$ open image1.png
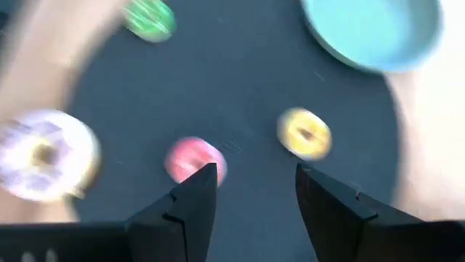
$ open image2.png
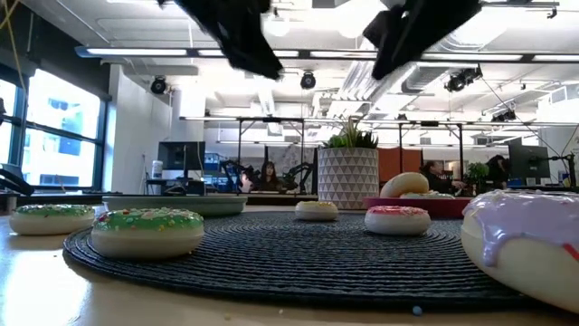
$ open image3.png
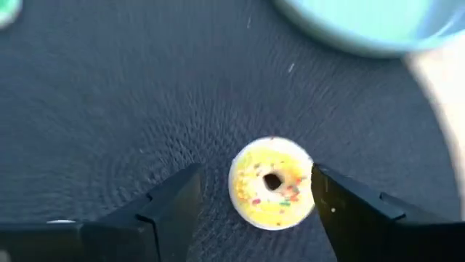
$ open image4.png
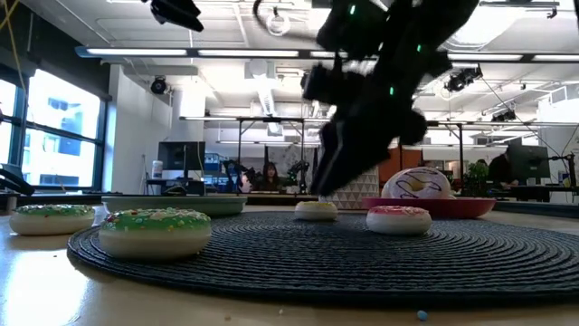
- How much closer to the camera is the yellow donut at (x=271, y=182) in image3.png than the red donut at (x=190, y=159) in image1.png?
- 10.4 centimetres
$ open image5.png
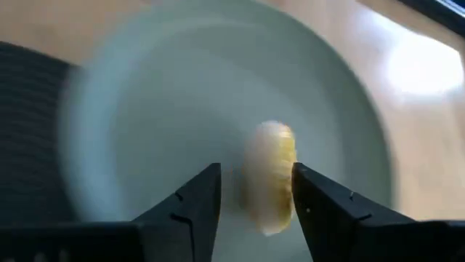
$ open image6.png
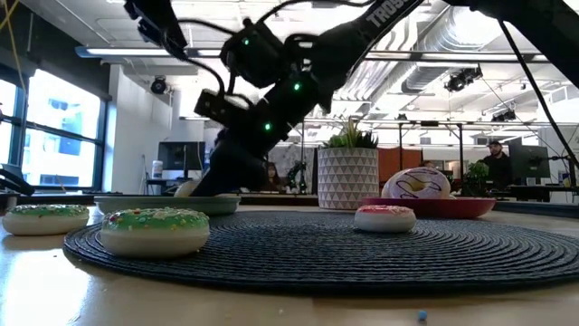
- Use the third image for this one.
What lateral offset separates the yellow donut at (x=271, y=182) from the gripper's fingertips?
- 0.9 centimetres to the right
